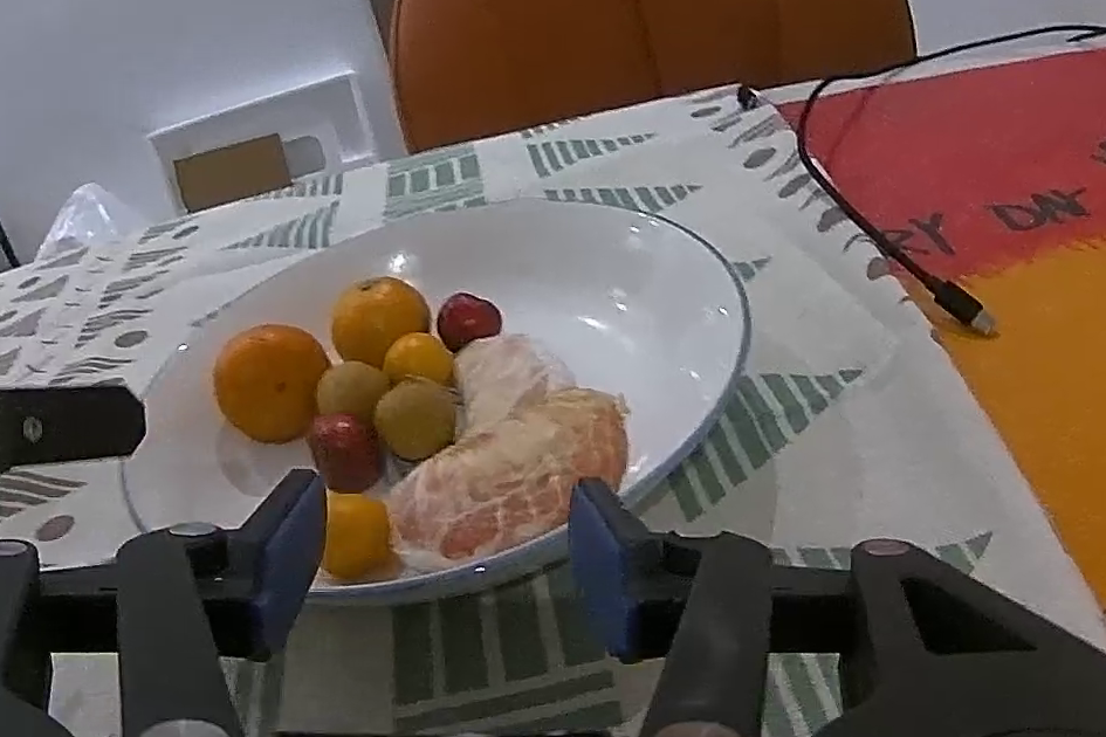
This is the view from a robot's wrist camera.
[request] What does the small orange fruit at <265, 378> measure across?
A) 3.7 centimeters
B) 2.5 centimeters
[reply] A
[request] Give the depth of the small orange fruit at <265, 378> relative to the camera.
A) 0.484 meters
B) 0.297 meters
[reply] B
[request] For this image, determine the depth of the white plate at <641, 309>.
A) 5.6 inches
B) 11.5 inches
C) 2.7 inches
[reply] B
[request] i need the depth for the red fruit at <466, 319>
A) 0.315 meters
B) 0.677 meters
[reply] A
